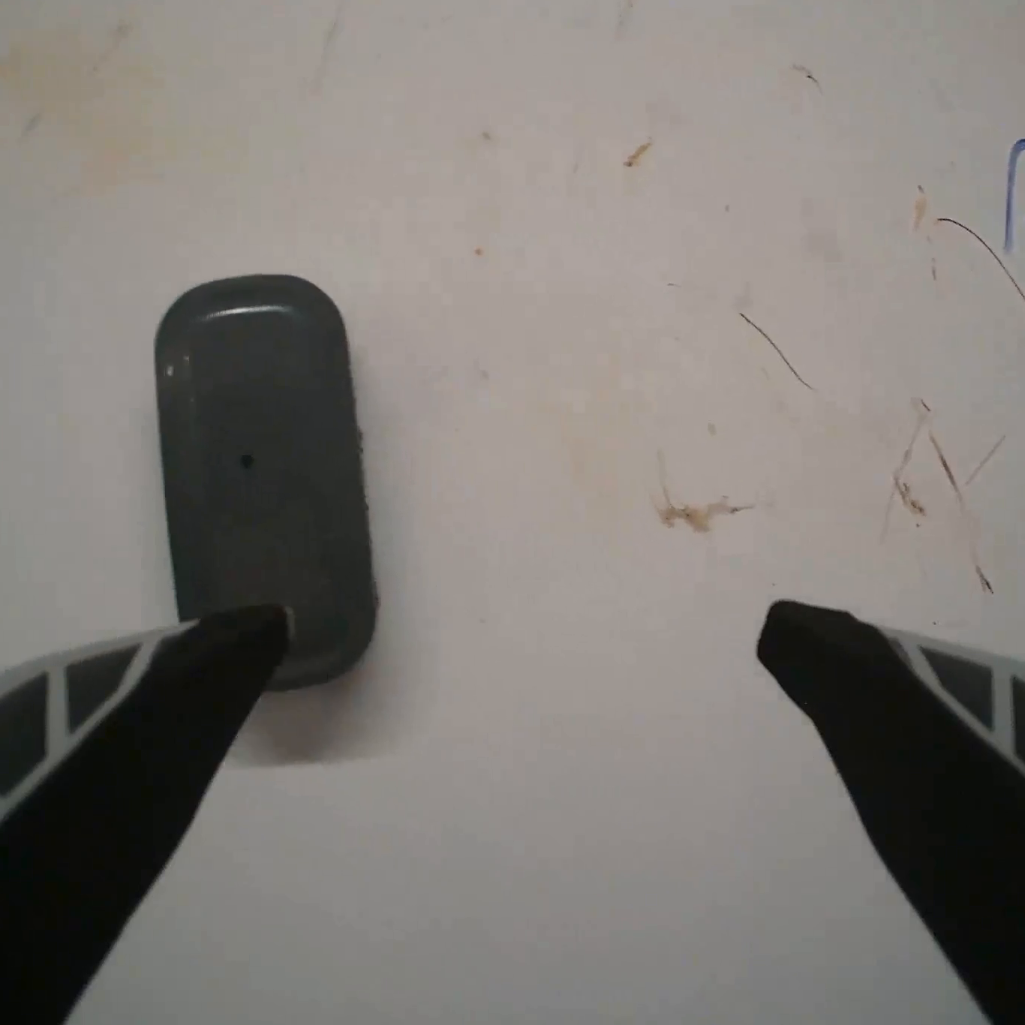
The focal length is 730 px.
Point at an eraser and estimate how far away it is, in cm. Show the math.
Position in the image: (263, 472)
Opposite edges: (164, 493), (365, 473)
Span in the image = √((365 − 164)² + (493 − 473)²) = 202 px
Real span ≈ 6.3 cm
Depth = focal length × real span ÷ span in the image = 730 × 6.3 ÷ 202 = 22.8 cm
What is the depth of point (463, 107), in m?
0.269
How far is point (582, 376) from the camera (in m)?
0.265
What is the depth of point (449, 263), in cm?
26.3
